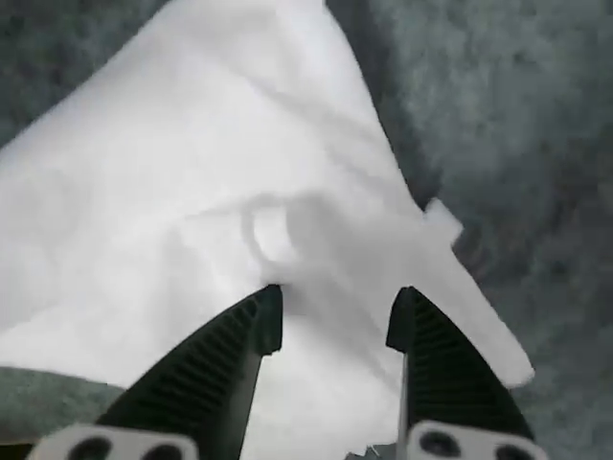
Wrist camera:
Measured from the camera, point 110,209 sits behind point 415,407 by 7.3 cm.
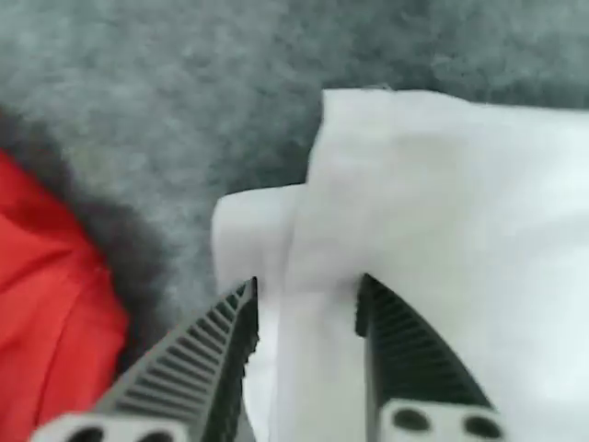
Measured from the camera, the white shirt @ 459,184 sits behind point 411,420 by 5.7 cm.
